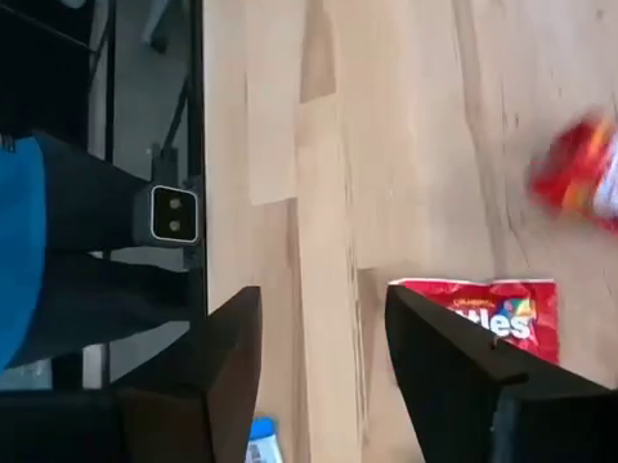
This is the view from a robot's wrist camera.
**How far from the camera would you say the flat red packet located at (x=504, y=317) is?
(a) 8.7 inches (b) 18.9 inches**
a

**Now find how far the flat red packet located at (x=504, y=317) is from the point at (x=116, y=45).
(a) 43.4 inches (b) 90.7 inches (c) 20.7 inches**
b

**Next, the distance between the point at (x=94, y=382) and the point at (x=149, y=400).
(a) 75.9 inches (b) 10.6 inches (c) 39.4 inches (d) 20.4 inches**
a

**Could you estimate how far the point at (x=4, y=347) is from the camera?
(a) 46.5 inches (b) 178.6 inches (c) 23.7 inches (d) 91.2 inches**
c

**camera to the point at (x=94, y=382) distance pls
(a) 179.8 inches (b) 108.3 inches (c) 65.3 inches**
c

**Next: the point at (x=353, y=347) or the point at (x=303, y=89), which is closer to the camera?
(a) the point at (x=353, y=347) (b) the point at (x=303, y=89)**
a

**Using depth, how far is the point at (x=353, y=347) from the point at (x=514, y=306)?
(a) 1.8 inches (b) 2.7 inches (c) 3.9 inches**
c

